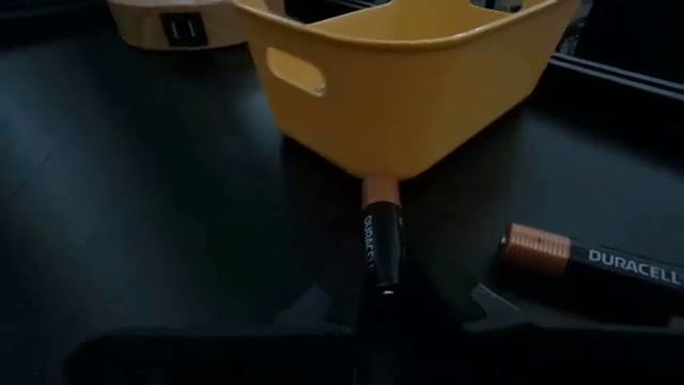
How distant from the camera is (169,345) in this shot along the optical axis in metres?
0.035

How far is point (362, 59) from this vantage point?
0.119 meters

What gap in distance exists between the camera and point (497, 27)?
11.7 cm

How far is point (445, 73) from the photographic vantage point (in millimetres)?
119

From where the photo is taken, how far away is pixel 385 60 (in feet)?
0.380

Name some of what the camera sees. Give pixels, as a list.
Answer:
- yellow bin (412, 74)
- dark copper-ended battery (382, 241)
